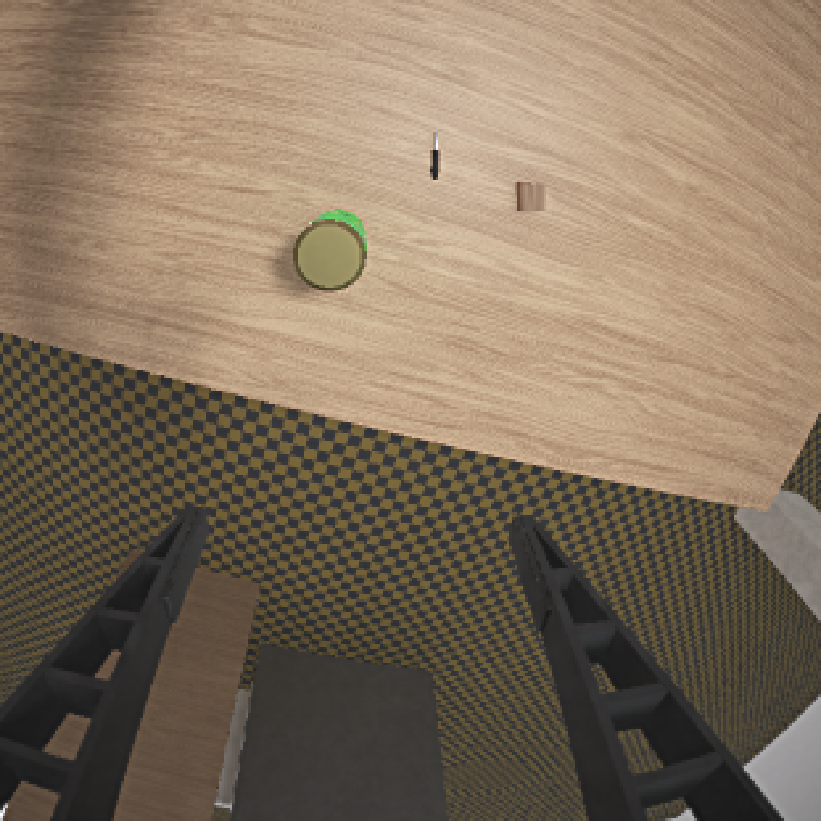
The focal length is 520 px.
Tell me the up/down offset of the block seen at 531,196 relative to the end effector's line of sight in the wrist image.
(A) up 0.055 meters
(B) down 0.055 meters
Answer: A
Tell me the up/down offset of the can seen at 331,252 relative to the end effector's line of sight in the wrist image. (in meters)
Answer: up 0.017 meters
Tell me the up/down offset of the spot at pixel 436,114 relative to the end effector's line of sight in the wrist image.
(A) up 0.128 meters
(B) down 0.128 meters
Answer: A
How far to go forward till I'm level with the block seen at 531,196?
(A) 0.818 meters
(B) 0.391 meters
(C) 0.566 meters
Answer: B
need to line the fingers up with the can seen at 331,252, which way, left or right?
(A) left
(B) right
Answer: A
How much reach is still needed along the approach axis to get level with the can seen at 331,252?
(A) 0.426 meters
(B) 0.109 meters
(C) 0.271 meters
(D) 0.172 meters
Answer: C
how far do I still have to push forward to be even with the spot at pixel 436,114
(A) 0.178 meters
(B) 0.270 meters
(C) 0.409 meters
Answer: C
